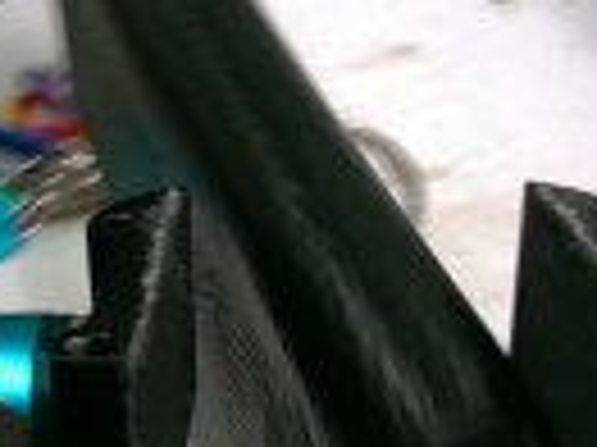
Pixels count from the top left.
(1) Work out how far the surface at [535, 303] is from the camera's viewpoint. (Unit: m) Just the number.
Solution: 0.099
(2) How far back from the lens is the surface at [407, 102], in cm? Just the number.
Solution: 33.9
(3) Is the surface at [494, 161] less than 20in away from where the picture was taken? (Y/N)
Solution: Y
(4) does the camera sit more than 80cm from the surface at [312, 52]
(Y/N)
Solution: N
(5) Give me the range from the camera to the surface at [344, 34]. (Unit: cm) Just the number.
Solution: 38.1
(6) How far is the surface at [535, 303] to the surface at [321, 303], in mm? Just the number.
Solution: 21
